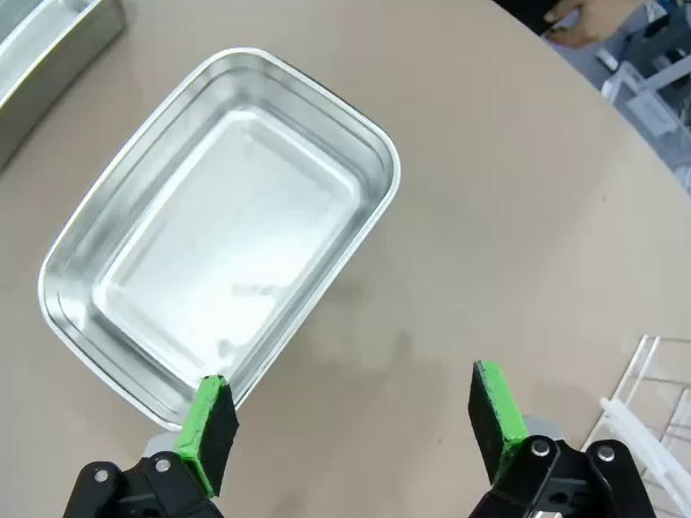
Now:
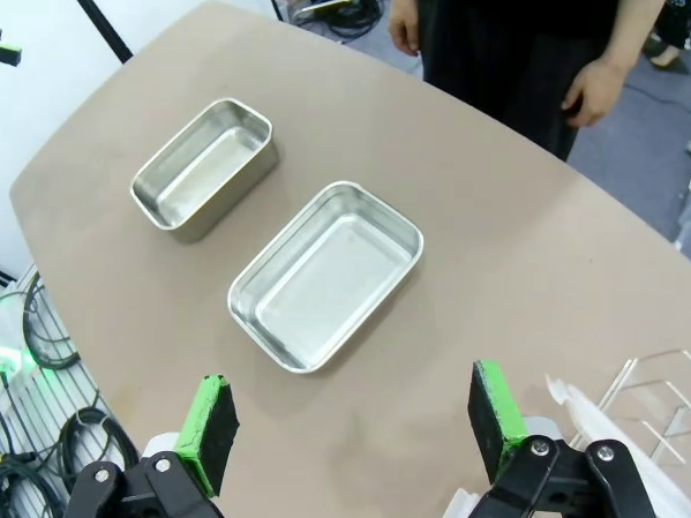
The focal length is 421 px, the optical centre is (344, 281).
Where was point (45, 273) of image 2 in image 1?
out of view
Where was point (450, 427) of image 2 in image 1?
[435, 456]
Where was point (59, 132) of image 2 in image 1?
out of view
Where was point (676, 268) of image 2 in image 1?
[688, 215]
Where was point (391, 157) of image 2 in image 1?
[314, 17]
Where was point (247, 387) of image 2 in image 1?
[103, 425]
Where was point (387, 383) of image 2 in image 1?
[333, 403]
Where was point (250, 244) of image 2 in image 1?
[77, 169]
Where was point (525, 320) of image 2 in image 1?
[533, 285]
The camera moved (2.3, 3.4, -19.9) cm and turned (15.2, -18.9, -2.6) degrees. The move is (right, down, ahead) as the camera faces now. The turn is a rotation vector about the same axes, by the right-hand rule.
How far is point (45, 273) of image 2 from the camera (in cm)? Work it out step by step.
Match in image 1: out of view, so can't triangulate
Depth ≈ 55.1 cm
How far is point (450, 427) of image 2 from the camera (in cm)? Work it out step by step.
Match in image 1: (435, 456)
Lens distortion: too large to triangulate
Depth ≈ 37.9 cm
